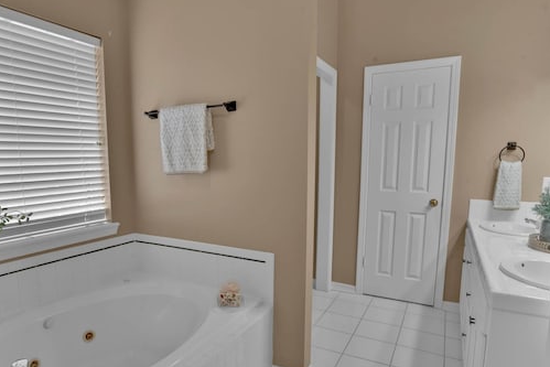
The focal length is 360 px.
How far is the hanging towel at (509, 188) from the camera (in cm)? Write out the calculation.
Edge pixels: (509, 161), (506, 209)
Physical size ≈ 36.1 cm
Size in pixels = √((509 − 506)² + (209 − 161)²) = 48 px
Depth = focal length × physical size / size in pixels = 360 × 36.1 / 48 = 270.8 cm
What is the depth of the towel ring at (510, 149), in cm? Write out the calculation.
Edge pixels: (499, 153), (525, 153)
Physical size ≈ 19.9 cm
Size in pixels = 525 − 499 = 26 px
Depth = focal length × physical size / size in pixels = 360 × 19.9 / 26 = 275.5 cm
